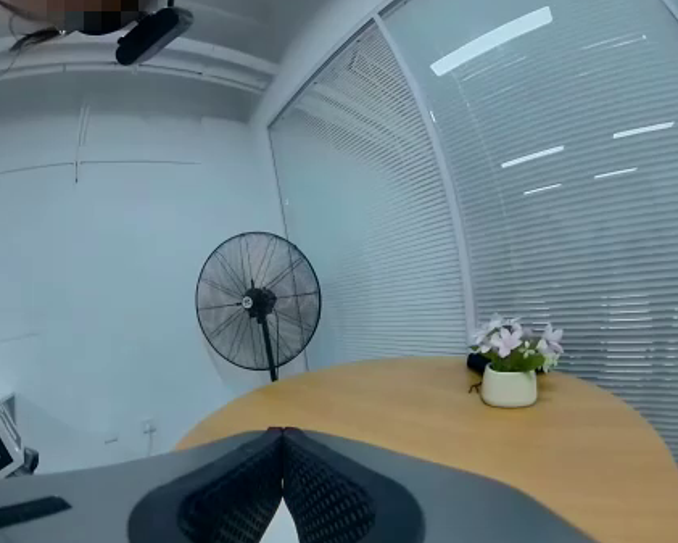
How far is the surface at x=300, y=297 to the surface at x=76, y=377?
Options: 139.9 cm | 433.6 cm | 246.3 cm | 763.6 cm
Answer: 139.9 cm
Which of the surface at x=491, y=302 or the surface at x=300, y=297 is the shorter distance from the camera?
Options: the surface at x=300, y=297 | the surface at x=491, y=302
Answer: the surface at x=491, y=302
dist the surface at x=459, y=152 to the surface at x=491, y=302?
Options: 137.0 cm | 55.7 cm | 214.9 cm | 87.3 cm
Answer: 55.7 cm
